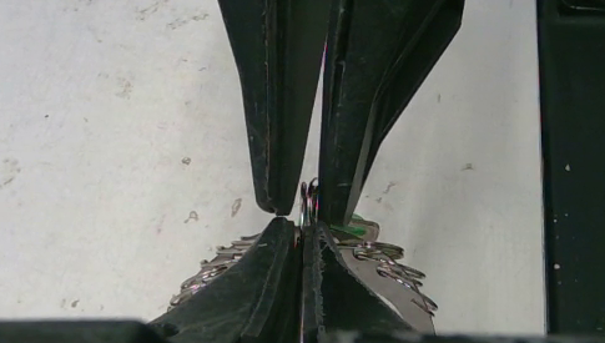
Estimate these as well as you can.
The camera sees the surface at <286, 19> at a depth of 129mm.
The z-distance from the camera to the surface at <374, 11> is 119mm.
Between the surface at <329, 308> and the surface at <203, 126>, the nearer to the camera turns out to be the surface at <329, 308>.
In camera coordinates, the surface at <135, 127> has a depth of 330mm.
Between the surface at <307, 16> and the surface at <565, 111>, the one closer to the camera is the surface at <307, 16>.
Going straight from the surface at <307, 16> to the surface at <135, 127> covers 218mm.
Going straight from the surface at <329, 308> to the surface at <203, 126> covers 251mm.
